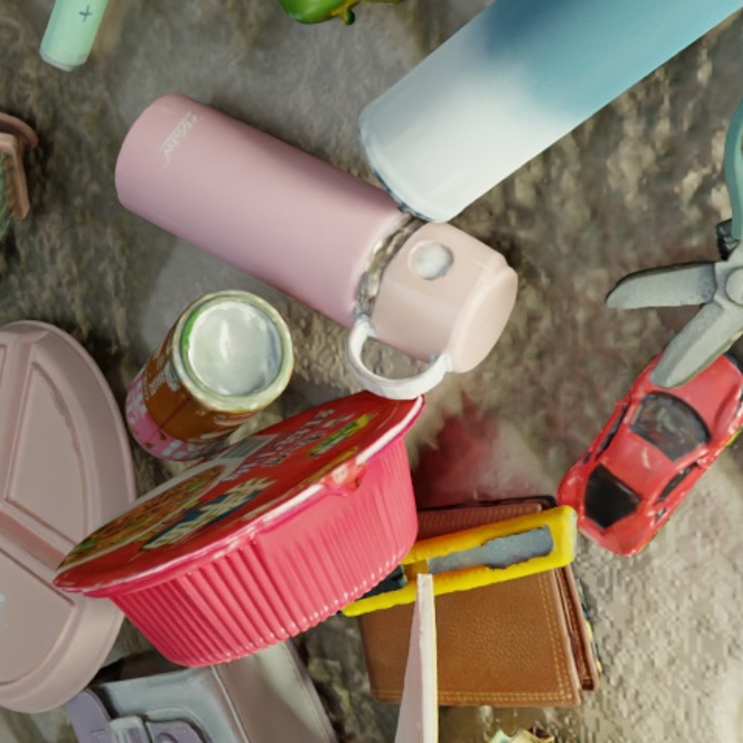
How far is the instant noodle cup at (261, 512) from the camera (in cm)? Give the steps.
Opposite edges: (83, 595), (423, 402)
True span parallel to the image plane: about 18.3 cm
Apparent span = sqrt((423 - 83)^2 + (595 - 402)^2) = 391 px
Focal length: about 1430 px
Distance = focal length * true span / apparent span = 1430 * 18.3 / 391 = 66.9 cm
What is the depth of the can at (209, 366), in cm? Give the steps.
Opposite edges: (273, 306), (143, 450)
True span parallel to the image plane: about 9.6 cm
Apparent span = sqrt((273 - 143)^2 + (450 - 306)^2) = 194 px
Distance = focal length * true span / apparent span = 1430 * 9.6 / 194 = 70.8 cm
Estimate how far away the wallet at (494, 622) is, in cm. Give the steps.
Opposite edges: (357, 619), (587, 619)
True span parallel to the image plane: about 11.4 cm
Apparent span = 587 - 357 = 230 px
Distance = focal length * true span / apparent span = 1430 * 11.4 / 230 = 70.9 cm
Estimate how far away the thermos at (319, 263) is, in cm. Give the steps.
Opposite edges: (117, 159), (494, 347)
True span parallel to the image plane: about 20.0 cm
Apparent span = sqrt((494 - 117)^2 + (347 - 159)^2) = 421 px
Distance = focal length * true span / apparent span = 1430 * 20.0 / 421 = 67.9 cm
